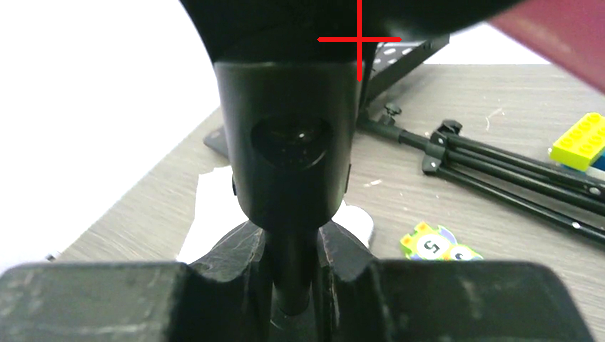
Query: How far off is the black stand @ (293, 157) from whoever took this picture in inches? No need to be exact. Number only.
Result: 3
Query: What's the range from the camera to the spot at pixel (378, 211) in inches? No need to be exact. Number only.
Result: 15
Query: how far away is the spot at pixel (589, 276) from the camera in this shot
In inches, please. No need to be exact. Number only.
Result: 11
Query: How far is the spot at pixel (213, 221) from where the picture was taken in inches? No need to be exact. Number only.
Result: 17
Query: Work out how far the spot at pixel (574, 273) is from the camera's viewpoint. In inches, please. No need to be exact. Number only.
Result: 11
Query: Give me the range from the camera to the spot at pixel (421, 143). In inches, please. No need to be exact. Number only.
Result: 16
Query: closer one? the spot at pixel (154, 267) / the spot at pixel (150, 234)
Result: spot at pixel (154, 267)
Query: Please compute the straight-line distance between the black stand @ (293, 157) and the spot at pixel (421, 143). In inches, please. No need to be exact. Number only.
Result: 15
